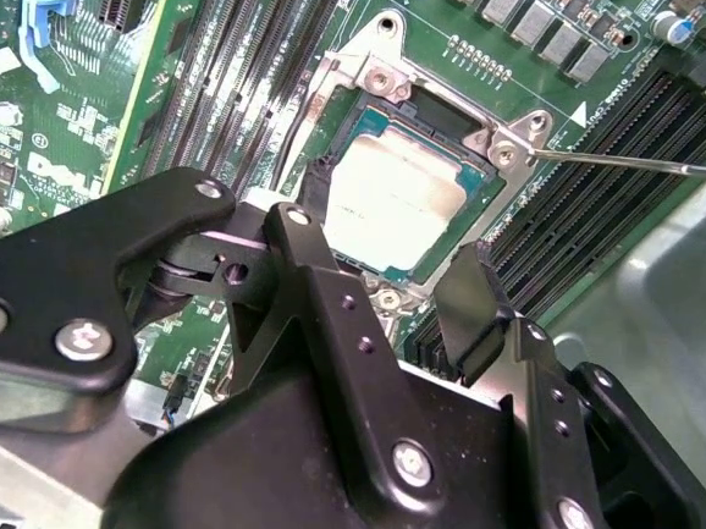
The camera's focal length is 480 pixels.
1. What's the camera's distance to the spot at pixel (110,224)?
8.2 cm
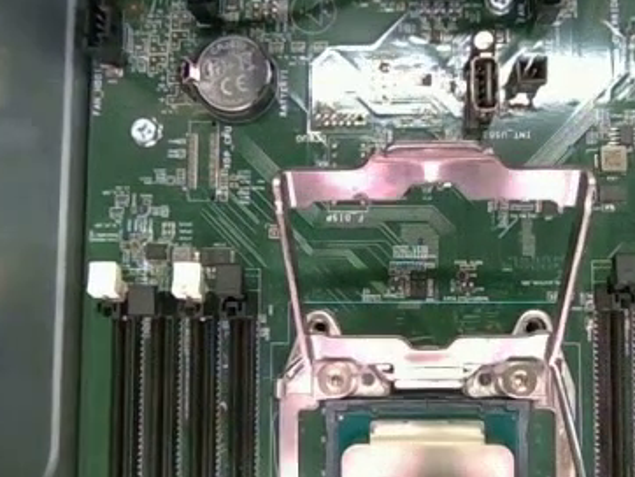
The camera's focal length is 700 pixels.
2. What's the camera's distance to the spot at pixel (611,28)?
17.8 cm
